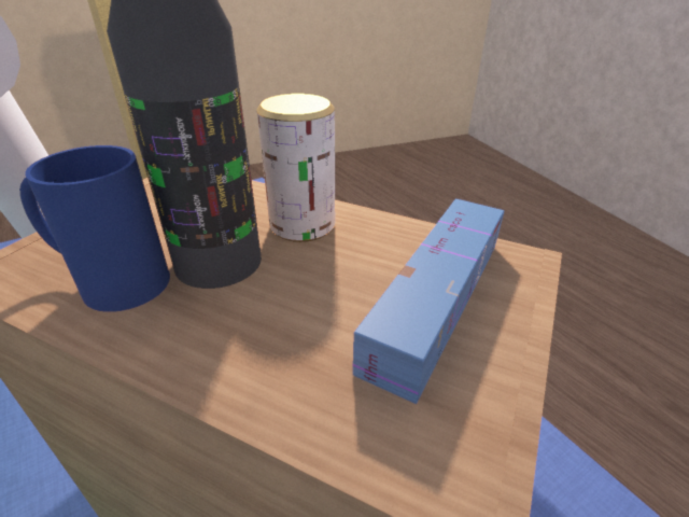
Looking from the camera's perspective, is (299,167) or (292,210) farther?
(292,210)

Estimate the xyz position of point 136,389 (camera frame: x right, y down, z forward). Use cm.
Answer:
(-13.4, 8.4, 27.4)

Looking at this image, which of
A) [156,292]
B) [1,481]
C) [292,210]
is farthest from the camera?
[1,481]

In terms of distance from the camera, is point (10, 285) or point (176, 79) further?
point (10, 285)

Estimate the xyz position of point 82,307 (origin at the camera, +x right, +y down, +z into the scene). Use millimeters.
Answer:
(-204, 38, 333)

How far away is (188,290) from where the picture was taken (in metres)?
0.35

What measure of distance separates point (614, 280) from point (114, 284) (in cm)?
276.7

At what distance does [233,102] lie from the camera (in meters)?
0.29

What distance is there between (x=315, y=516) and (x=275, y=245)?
23.1 cm

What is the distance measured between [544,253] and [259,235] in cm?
27.0

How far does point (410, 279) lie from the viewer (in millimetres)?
299

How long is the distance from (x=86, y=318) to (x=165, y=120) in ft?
0.54

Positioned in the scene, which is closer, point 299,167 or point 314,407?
point 314,407

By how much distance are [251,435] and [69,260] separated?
0.18 meters

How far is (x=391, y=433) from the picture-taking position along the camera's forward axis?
9.74 inches

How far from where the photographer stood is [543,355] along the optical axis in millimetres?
296

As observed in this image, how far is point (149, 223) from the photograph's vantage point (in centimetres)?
32.1

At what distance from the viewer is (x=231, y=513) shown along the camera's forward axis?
321mm

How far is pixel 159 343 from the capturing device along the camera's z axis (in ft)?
0.99

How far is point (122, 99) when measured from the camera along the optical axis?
6.552 feet

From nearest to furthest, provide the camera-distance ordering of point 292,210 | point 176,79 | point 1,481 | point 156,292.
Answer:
point 176,79
point 156,292
point 292,210
point 1,481

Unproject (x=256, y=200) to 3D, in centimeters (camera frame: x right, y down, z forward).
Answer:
(-9.8, -6.5, 47.8)

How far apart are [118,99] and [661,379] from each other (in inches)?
112.02
